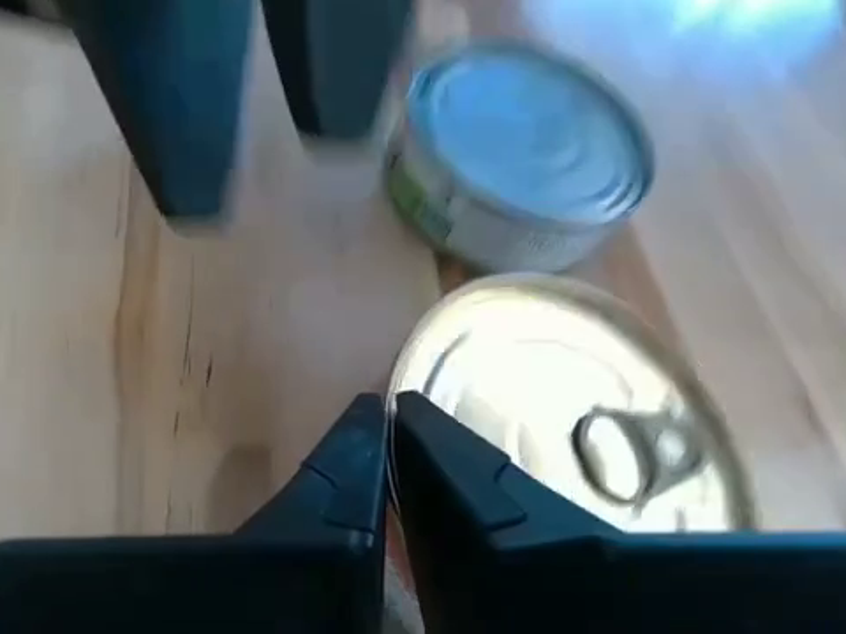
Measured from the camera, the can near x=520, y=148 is 180 mm away.
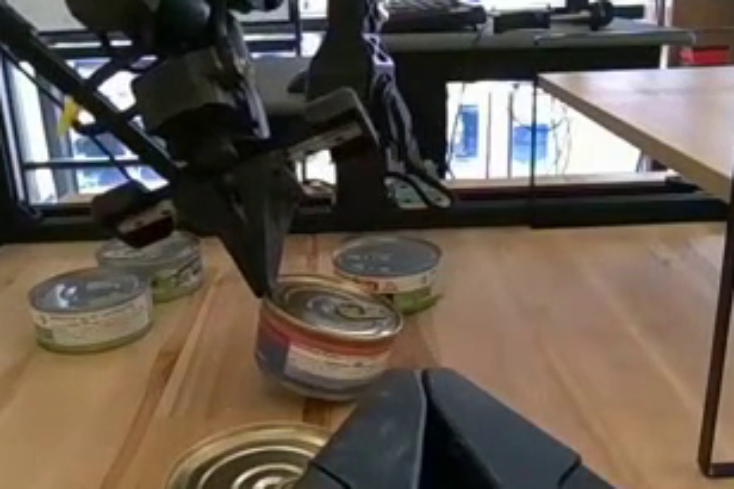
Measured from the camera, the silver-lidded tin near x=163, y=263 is 616 mm away.
